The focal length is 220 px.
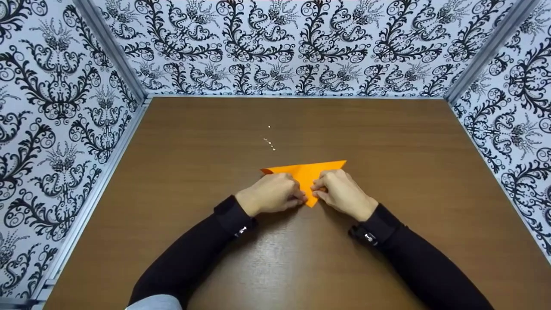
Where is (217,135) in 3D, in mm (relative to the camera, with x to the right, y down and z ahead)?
(-186, -59, 742)

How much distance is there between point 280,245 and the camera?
1.737 feet

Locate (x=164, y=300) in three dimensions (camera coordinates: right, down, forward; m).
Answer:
(-0.185, 0.250, 0.380)

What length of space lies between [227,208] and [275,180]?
0.122 meters

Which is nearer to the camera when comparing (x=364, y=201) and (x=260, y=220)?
(x=364, y=201)

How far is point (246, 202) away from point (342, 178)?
22.7cm

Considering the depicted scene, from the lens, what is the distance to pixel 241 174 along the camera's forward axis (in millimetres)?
663

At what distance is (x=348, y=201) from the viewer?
1.612 feet

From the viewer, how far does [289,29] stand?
676 mm

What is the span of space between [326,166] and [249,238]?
0.974 feet

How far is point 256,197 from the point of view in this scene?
47.9cm

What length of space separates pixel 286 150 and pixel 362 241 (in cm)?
32.4

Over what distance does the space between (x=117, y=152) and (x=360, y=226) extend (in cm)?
77.7

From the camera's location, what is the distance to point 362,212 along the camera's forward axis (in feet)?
1.547

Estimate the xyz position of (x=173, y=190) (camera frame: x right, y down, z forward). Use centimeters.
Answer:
(-29.3, 10.9, 65.6)

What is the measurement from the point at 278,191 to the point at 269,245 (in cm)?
13.9

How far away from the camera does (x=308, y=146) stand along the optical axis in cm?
71.0

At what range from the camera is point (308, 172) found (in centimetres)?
64.1

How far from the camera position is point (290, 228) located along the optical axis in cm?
55.2
